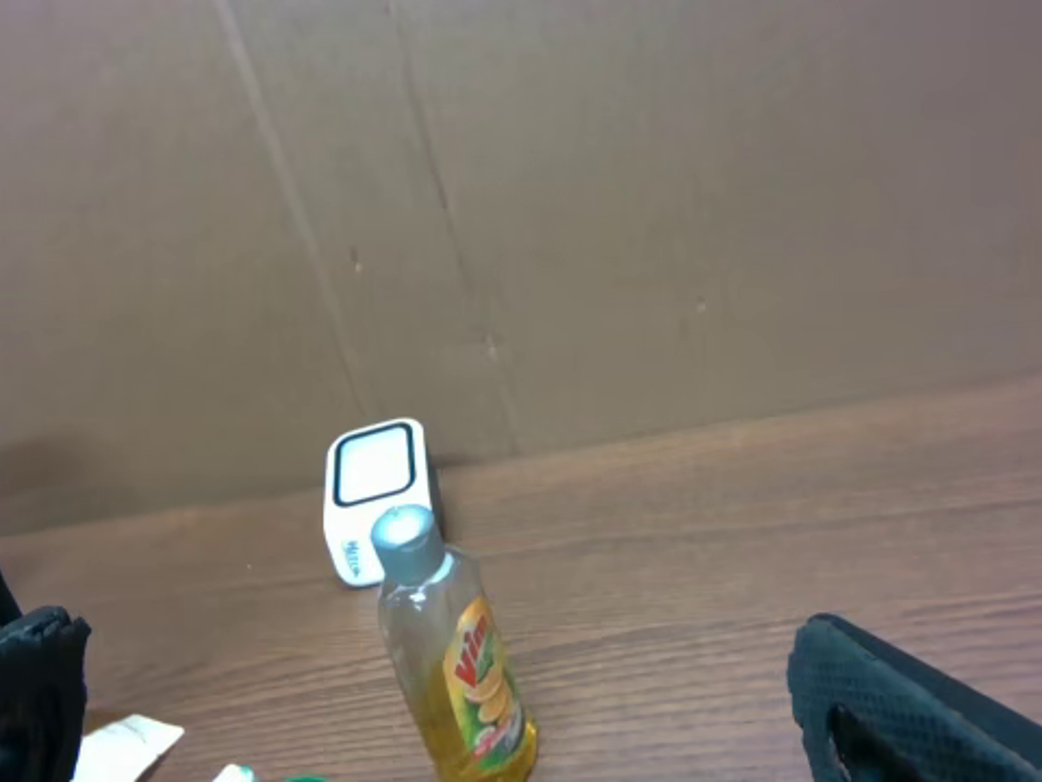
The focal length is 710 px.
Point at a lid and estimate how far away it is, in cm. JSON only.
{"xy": [407, 539], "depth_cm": 31.5}
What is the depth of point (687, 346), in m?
0.624
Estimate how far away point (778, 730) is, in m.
0.352
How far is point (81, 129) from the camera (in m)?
0.676
